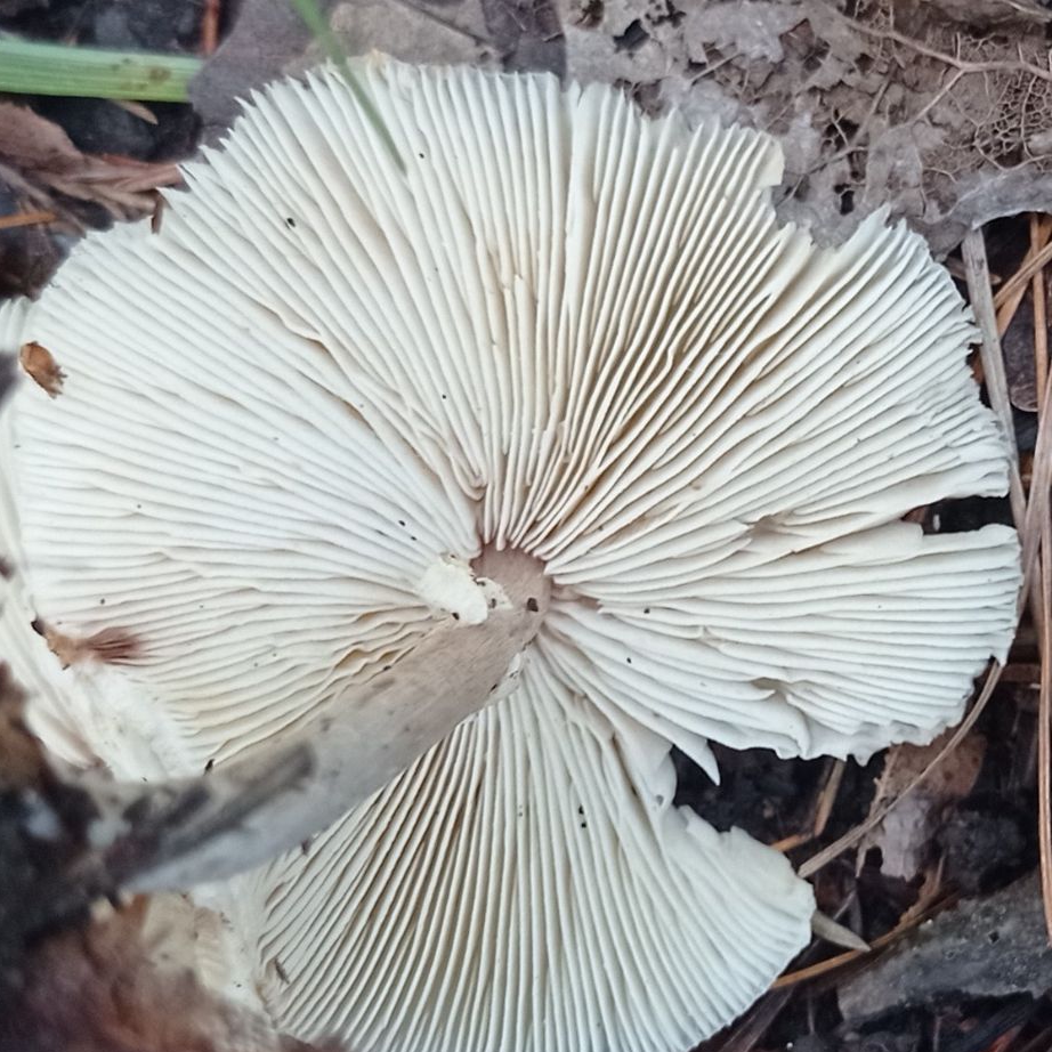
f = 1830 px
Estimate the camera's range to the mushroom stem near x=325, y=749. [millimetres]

143 millimetres from the camera.

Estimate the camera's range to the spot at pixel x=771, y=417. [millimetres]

143 millimetres from the camera.

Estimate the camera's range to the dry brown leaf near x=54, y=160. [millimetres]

179 millimetres from the camera.

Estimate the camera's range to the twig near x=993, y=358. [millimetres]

174 millimetres from the camera.

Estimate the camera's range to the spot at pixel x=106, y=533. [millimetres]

152 millimetres from the camera.

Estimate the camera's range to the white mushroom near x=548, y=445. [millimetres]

147 millimetres from the camera.

